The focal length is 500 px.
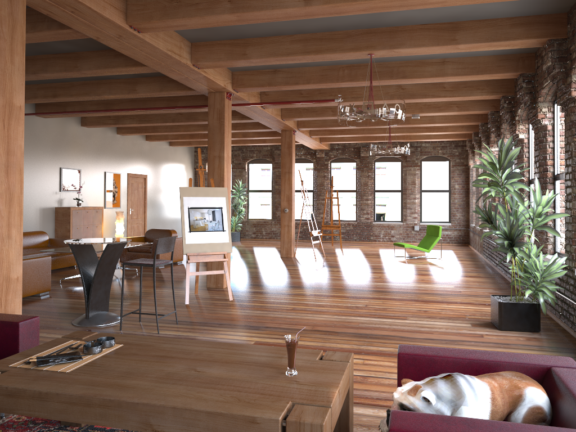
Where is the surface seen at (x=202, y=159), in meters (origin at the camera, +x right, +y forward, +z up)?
(-3.05, 17.84, 1.20)

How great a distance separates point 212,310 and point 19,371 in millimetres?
3918

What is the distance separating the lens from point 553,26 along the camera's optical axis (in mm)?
5316

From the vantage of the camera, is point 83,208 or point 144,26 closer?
point 144,26

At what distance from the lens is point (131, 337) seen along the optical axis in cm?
299

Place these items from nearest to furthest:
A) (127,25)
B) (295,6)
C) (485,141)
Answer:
(295,6)
(127,25)
(485,141)

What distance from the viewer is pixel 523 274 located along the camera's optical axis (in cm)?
542

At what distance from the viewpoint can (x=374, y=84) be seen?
7462 mm

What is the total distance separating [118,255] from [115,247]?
188 mm

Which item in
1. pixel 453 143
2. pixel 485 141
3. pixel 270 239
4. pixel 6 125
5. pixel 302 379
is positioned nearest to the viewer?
pixel 302 379

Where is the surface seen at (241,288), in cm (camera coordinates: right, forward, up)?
(-73, 777, -150)

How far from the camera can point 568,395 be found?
81.1 inches

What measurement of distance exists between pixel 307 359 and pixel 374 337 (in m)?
2.63

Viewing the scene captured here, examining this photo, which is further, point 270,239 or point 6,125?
point 270,239

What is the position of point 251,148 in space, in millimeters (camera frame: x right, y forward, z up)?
(-1266, 17386, 1542)

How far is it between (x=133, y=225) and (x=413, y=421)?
1326 centimetres

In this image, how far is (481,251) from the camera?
1255 cm

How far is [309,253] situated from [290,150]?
2.79m

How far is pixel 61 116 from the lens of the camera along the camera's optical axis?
1049cm

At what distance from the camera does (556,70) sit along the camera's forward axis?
5.31 m

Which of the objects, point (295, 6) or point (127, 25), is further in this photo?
point (127, 25)

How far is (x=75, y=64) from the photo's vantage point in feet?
22.3

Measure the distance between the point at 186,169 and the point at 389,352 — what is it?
540 inches
